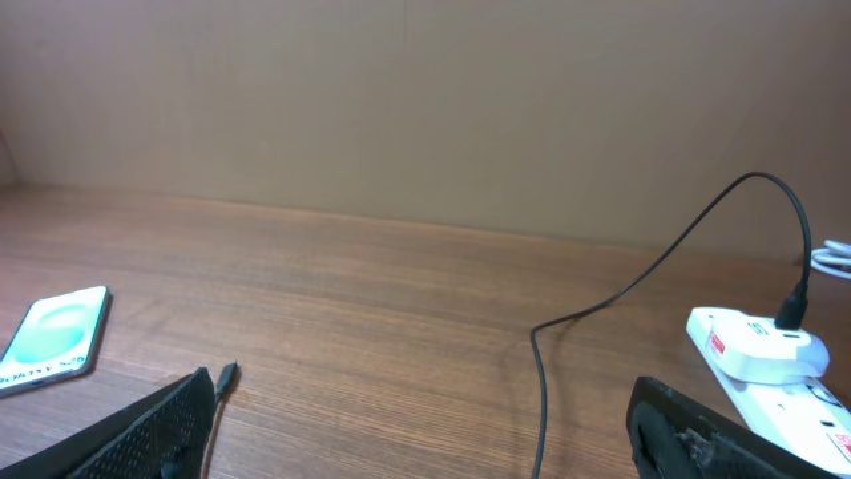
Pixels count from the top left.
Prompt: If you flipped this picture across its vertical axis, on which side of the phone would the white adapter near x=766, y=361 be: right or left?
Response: Left.

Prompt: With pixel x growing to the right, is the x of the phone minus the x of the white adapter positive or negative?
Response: Negative.

